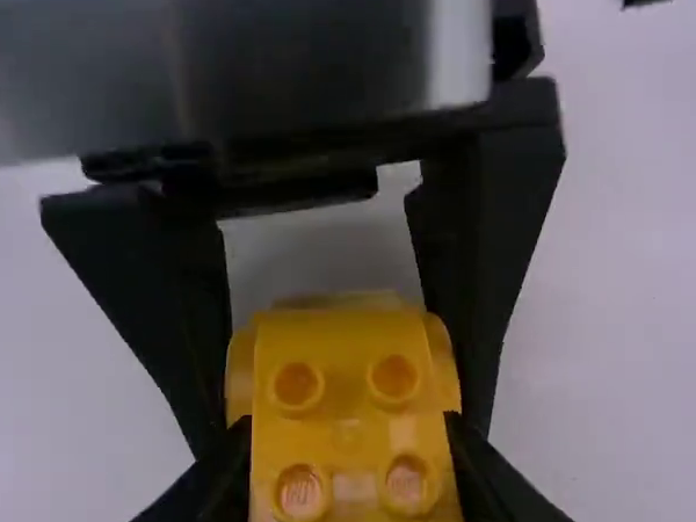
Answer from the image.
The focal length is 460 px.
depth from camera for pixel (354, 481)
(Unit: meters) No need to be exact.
0.07 m
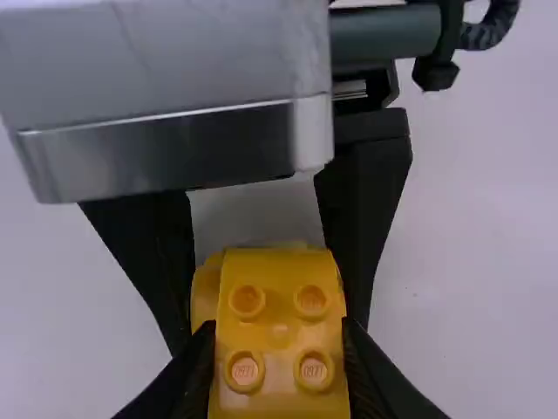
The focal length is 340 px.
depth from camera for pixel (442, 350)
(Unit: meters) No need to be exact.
0.14 m
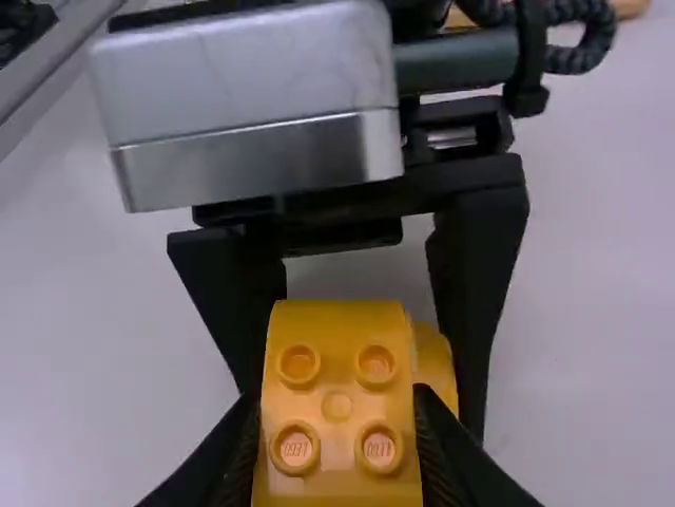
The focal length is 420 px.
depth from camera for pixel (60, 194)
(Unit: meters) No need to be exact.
0.26 m
